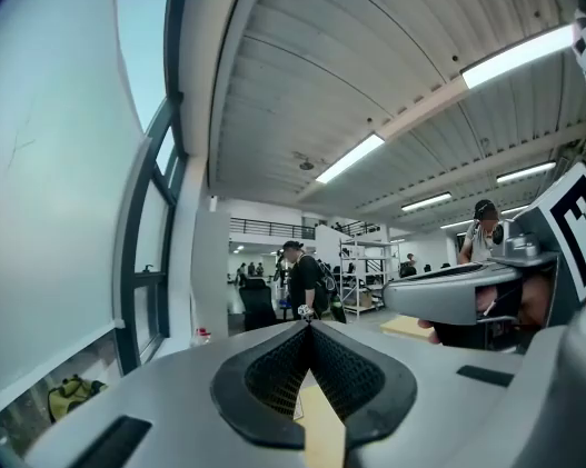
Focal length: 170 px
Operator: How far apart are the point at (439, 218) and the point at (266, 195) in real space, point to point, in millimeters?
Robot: 5389 millimeters
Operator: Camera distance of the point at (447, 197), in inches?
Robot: 102.0 inches
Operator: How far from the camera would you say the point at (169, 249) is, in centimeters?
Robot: 163.1 centimeters
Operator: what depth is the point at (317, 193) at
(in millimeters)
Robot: 3763 millimeters
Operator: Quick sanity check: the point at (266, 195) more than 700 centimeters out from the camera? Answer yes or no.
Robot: no
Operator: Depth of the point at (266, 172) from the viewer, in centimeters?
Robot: 293.7 centimeters
